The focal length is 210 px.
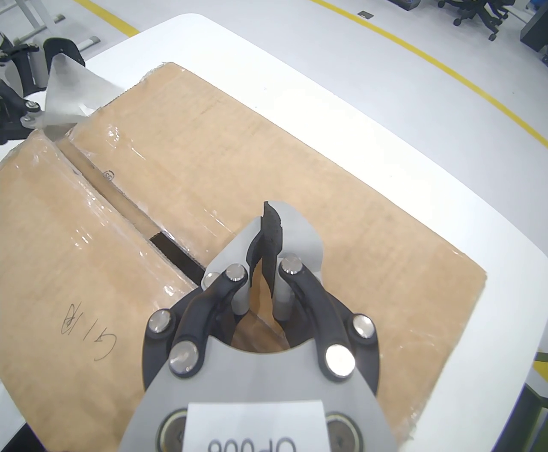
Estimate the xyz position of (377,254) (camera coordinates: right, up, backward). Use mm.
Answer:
(70, -21, -125)

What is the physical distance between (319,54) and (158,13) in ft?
4.397

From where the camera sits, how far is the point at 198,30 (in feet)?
1.556

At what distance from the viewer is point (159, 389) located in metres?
0.051

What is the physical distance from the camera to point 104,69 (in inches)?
16.69

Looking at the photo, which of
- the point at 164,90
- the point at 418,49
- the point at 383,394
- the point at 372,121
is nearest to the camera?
the point at 383,394

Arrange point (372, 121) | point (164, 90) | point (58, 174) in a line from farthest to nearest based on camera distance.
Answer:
point (372, 121) → point (164, 90) → point (58, 174)

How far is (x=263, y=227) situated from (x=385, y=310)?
0.275ft

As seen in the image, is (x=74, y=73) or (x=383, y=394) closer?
(x=383, y=394)

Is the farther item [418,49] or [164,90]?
[418,49]

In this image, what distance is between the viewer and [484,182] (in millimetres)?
1066

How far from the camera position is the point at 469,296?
0.386ft

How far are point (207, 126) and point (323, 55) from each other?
5.608ft

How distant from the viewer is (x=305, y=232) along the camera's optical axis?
0.093 meters

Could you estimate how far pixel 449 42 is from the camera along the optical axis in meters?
1.543

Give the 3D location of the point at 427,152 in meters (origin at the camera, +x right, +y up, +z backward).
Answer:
(0.938, 0.391, -1.122)

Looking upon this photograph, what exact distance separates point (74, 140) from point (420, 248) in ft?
0.867

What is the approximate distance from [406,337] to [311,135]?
0.339m

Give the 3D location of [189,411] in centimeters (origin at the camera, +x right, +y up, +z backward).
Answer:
(-1.8, -4.5, -4.7)

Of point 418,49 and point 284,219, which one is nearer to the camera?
point 284,219

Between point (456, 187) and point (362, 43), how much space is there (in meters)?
1.758

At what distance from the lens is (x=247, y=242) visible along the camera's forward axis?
0.101 m

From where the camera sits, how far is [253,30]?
1.469m
